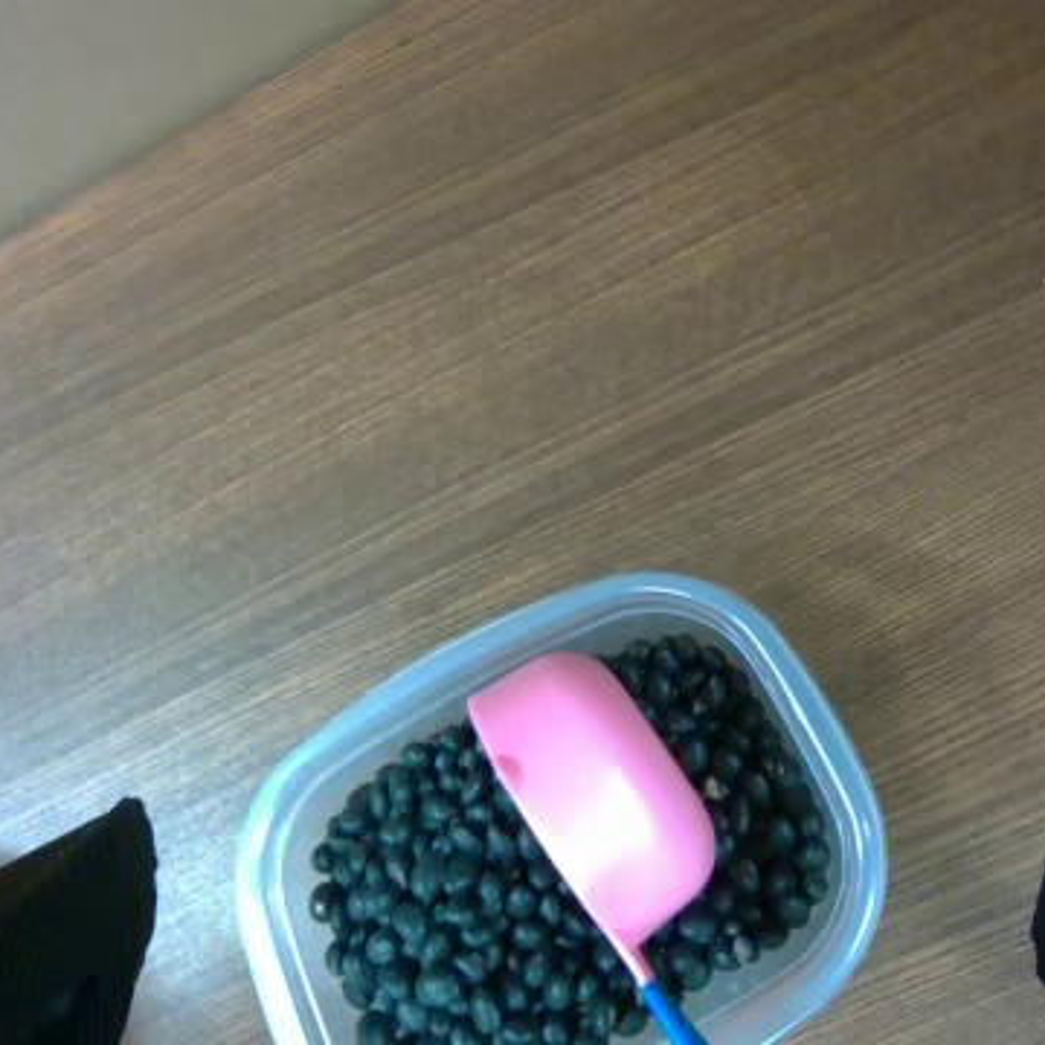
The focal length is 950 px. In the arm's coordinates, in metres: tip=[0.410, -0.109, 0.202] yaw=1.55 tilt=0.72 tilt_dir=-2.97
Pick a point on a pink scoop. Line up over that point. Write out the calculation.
Pink scoop: at (611, 808)
Where the gripper would land: (712, 821)
Offset right in the picture ~ -0.021 m
Offset up in the picture ~ 0.004 m
Picture right, in the arm's axes = (cos(yaw), sin(yaw)) = (cos(1.55), sin(1.55)) = (0.021, 1.000)
Picture up, in the arm's axes = (-sin(yaw), cos(yaw)) = (-1.000, 0.021)
Move = offset right * picture right + offset up * picture up = -0.021 * (0.021, 1.000) + 0.004 * (-1.000, 0.021) = (-0.004, -0.021) m
New position = tip + move = (0.410, -0.109) + (-0.004, -0.021) = (0.406, -0.130) m
Distance to move = sqrt((-0.004)**2 + (-0.021)**2) = 0.021 m
Already lined up (within 0.02 m)? 0.021 >= 0.02, so no
